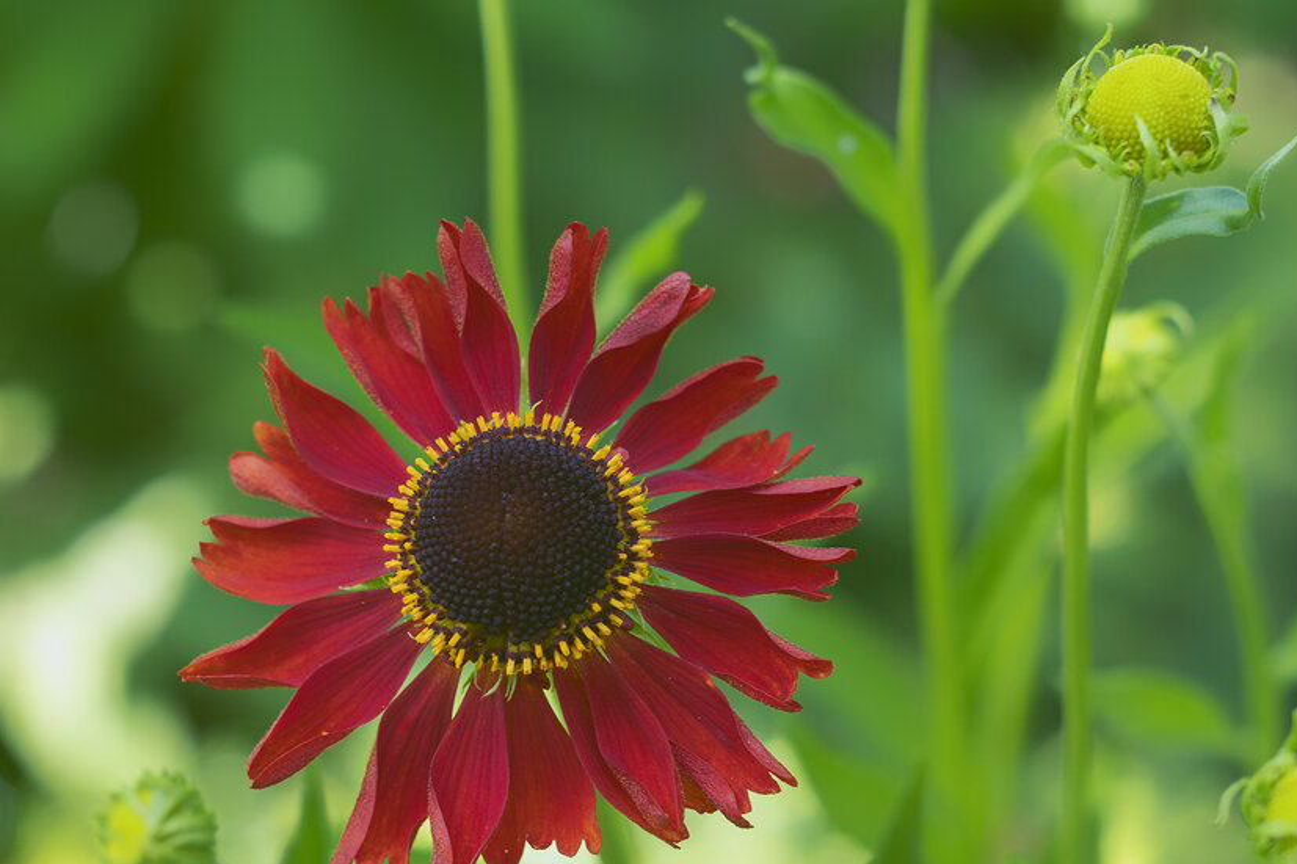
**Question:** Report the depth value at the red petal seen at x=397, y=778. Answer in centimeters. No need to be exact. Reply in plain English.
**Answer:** The estimated depth of the red petal seen at x=397, y=778 from the camera is 18 cm.

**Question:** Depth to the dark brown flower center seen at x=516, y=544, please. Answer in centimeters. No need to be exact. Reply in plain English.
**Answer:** Along the camera's viewing axis, the dark brown flower center seen at x=516, y=544 is 18 cm out.

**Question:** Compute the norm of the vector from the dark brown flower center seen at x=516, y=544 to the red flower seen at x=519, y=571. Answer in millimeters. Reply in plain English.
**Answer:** The dark brown flower center seen at x=516, y=544 and the red flower seen at x=519, y=571 sit about 2 mm from each other.

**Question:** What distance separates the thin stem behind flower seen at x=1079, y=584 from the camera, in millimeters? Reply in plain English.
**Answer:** Relative to the camera, the thin stem behind flower seen at x=1079, y=584 sits at a depth of 185 mm.

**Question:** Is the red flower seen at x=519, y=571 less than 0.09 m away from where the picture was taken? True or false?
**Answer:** False

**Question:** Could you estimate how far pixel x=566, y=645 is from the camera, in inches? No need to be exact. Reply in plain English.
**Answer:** Pixel x=566, y=645 appears at a camera distance of 7 in.

